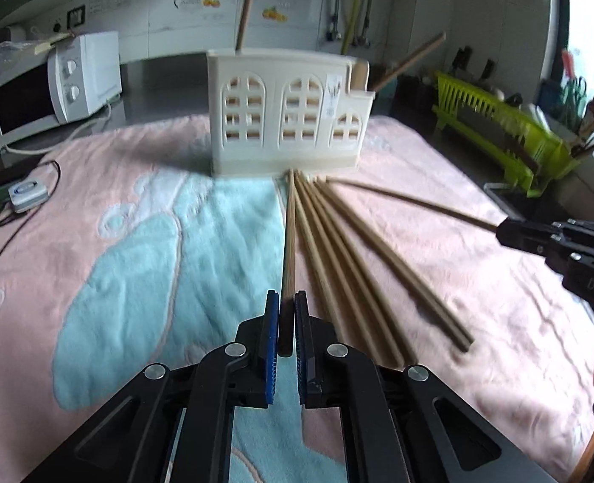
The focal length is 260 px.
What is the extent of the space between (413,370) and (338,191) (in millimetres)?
249

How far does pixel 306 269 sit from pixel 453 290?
139 millimetres

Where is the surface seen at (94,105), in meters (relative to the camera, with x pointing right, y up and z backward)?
(-0.564, 0.376, -0.490)

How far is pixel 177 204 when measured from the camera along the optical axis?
9.76 inches

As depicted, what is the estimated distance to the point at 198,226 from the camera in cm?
22.8

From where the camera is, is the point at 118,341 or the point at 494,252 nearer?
the point at 118,341

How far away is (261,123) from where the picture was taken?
0.255 meters

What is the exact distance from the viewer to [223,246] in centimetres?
21.5

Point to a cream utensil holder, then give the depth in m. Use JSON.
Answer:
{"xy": [285, 118], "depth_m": 0.259}

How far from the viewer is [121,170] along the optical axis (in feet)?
0.937

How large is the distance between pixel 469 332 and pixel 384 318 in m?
0.082

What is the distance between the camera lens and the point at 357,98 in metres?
0.267

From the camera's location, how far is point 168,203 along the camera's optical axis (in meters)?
0.247

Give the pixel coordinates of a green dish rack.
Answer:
[525, 131]

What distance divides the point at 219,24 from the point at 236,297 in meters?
0.995

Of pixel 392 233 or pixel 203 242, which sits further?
pixel 392 233

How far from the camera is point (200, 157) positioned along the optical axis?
1.062ft

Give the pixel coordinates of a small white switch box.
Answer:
(26,191)

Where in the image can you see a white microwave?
(51, 80)

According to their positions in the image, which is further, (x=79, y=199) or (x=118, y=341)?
(x=79, y=199)

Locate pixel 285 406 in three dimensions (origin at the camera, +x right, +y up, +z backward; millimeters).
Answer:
(-6, -97, -133)
